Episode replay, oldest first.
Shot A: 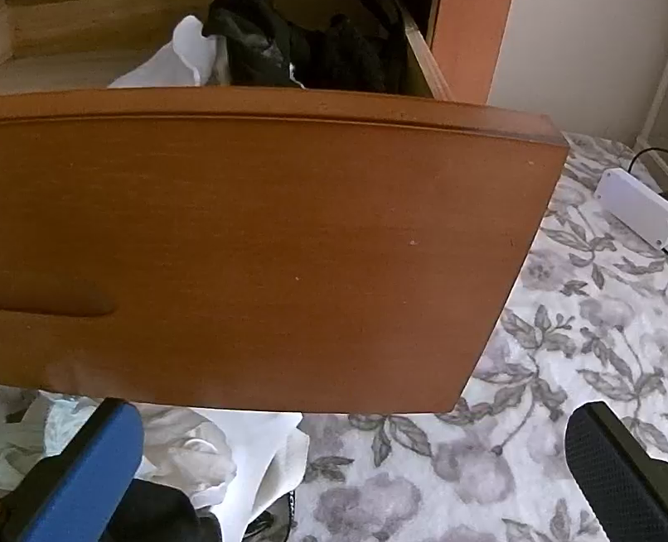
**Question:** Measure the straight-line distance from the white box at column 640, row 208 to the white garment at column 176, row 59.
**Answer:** 535 mm

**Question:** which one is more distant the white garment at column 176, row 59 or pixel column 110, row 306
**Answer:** the white garment at column 176, row 59

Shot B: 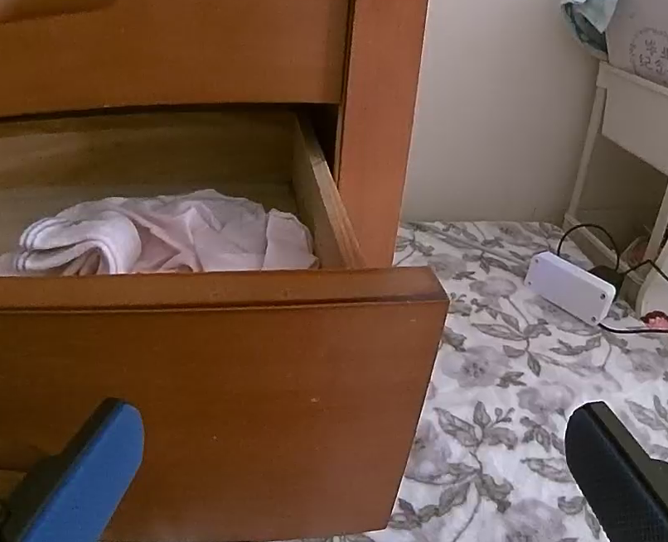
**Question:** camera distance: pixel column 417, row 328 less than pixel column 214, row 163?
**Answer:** yes

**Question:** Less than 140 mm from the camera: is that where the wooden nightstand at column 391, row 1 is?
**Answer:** no

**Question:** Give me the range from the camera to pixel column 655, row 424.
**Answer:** 435 mm

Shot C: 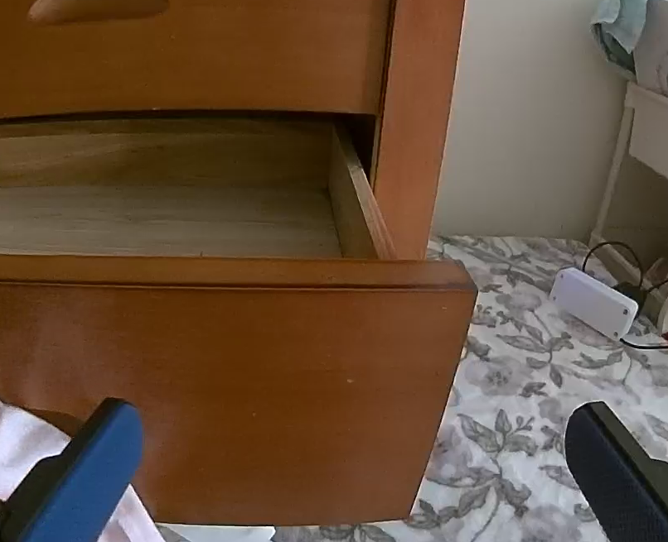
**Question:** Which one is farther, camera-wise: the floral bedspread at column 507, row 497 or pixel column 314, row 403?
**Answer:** the floral bedspread at column 507, row 497

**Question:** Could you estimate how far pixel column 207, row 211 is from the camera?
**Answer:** 411 mm

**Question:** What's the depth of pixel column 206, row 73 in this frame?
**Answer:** 303 mm

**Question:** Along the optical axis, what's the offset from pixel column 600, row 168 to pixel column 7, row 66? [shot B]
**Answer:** -511 mm

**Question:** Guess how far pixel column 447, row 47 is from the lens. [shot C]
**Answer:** 299 mm

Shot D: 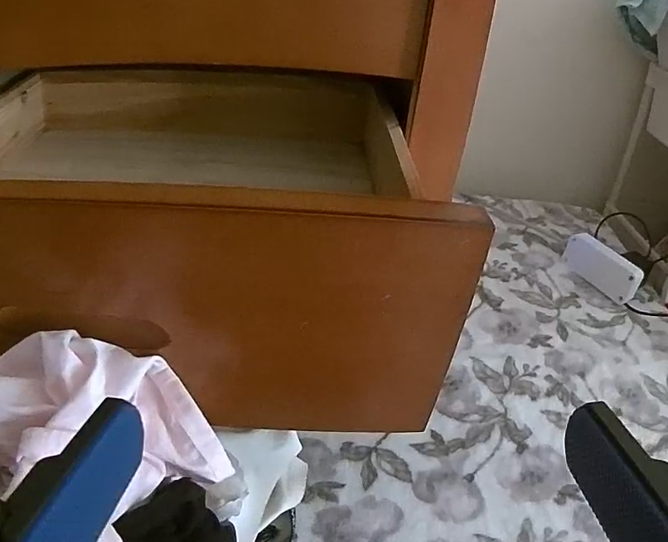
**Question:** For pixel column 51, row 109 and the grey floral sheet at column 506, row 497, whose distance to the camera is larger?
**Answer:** pixel column 51, row 109

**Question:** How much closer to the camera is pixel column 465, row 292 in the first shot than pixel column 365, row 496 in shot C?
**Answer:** 50 mm

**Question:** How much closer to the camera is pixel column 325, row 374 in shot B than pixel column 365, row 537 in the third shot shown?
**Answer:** 187 mm

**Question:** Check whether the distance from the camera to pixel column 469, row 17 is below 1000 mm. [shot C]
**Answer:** yes

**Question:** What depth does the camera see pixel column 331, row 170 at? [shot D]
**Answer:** 449 mm

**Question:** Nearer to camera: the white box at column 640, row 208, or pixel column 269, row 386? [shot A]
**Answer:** pixel column 269, row 386

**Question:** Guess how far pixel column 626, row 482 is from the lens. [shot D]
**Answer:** 78 mm

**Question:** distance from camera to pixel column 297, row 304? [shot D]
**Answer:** 229 mm

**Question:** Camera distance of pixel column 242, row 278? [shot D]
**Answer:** 218 mm

